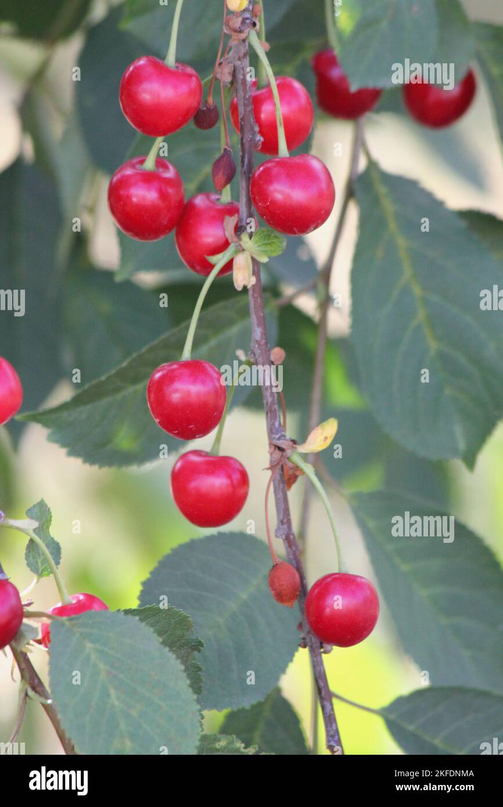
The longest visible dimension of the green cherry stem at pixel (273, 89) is 3cm.
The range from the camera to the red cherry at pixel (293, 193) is 32cm.
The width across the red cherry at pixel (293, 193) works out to 2cm.
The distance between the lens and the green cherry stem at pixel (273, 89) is 32cm.
